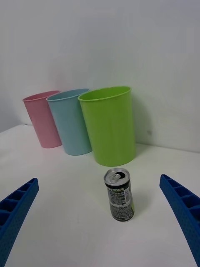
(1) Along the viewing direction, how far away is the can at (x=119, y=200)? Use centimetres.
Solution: approximately 31.5 cm
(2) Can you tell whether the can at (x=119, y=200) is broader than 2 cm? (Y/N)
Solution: Y
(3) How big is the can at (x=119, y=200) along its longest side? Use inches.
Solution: approximately 4.4 in
